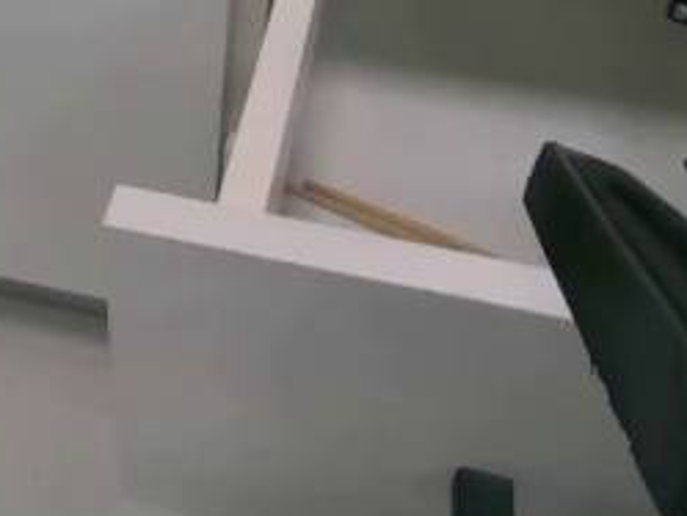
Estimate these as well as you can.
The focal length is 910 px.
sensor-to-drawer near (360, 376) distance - 320 millimeters
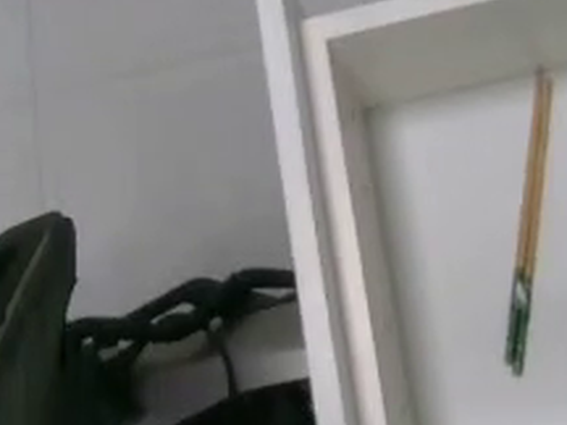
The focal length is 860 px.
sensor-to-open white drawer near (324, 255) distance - 543 millimeters
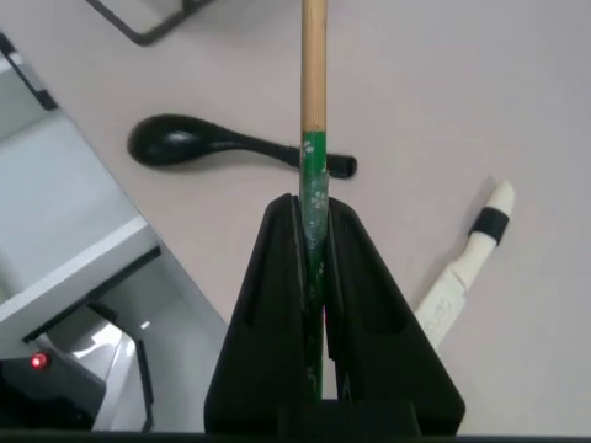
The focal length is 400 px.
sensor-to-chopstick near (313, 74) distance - 119 millimeters
